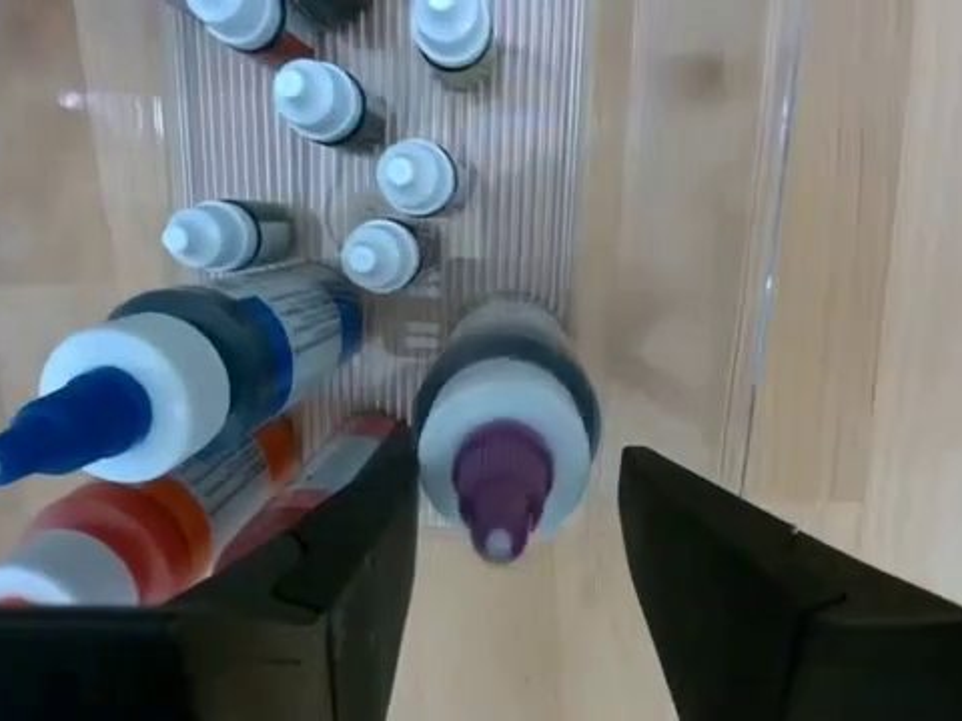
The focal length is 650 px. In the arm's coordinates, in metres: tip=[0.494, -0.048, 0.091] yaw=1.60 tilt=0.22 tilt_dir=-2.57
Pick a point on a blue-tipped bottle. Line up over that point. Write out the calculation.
Blue-tipped bottle: at (149, 401)
Spot straight below the gripper: (526, 480)
Error right in the picture: about -0.060 m
Error up in the picture: about 0.015 m
Picture right, in the arm's axes = (cos(yaw), sin(yaw)) = (cos(1.60), sin(1.60)) = (-0.029, 1.000)
Picture up, in the arm's axes = (-sin(yaw), cos(yaw)) = (-1.000, -0.029)
Move = error right * picture right + error up * picture up = -0.060 * (-0.029, 1.000) + 0.015 * (-1.000, -0.029) = (-0.013, -0.060) m
New position = tip + move = (0.494, -0.048) + (-0.013, -0.060) = (0.481, -0.108) m
Distance to move = sqrt((-0.013)^2 + (-0.060)^2) = 0.061 m
Lined up before the move (within 0.02 m)? 0.061 >= 0.02, so no
